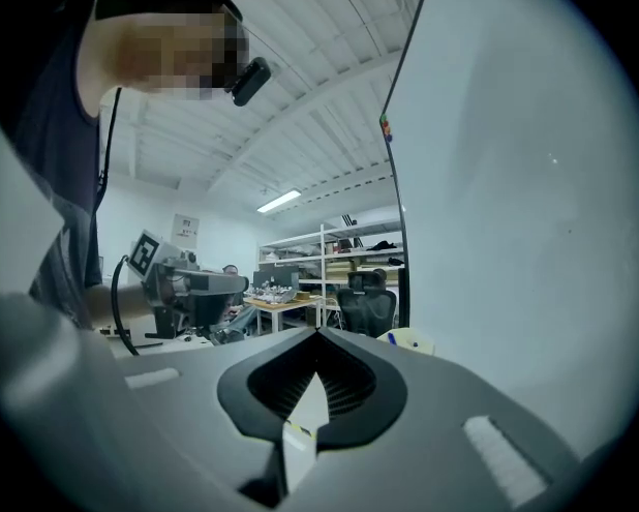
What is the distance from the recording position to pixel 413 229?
373 millimetres

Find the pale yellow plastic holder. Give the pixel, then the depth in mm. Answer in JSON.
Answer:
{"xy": [408, 341], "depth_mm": 312}

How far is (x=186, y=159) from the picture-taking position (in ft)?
5.740

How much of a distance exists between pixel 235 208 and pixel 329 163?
218.8 centimetres

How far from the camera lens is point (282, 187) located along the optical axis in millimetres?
2913

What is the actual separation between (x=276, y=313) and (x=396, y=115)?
74.15 inches

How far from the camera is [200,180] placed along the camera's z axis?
234.2cm

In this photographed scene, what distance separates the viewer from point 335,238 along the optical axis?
2.894 m

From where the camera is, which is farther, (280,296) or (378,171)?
(378,171)

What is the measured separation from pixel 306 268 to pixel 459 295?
169.61 inches

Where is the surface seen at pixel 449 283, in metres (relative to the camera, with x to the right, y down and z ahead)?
(0.249, 0.055, 0.248)

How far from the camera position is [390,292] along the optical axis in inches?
40.77

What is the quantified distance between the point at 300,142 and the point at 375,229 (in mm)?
1684

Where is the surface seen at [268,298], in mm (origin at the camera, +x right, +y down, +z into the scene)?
(-714, 595, 2083)

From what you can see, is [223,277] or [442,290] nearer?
[223,277]

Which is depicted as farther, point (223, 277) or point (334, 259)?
point (334, 259)

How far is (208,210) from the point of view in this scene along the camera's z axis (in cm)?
253.6

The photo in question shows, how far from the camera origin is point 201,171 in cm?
209.4
